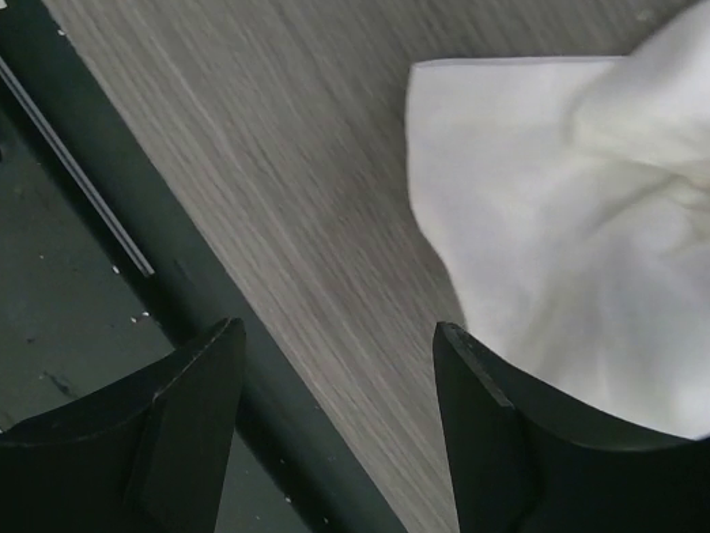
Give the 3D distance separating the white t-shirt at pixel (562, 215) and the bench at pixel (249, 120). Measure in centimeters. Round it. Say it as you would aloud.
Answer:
twelve centimetres
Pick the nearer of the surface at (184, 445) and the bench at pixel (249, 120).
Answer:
the surface at (184, 445)
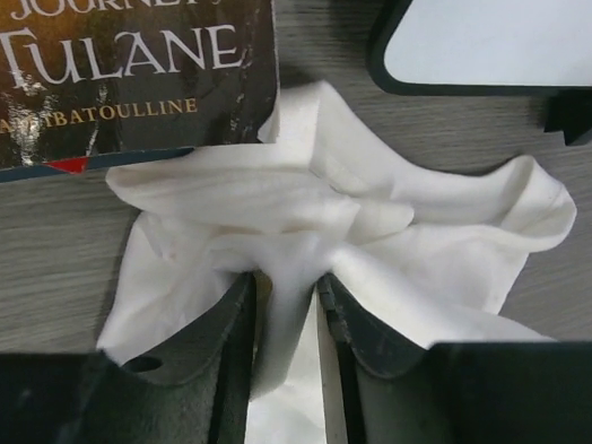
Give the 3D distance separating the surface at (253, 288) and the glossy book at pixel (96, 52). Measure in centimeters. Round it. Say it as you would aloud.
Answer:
seven centimetres
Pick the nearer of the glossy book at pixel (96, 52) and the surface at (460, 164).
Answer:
the glossy book at pixel (96, 52)
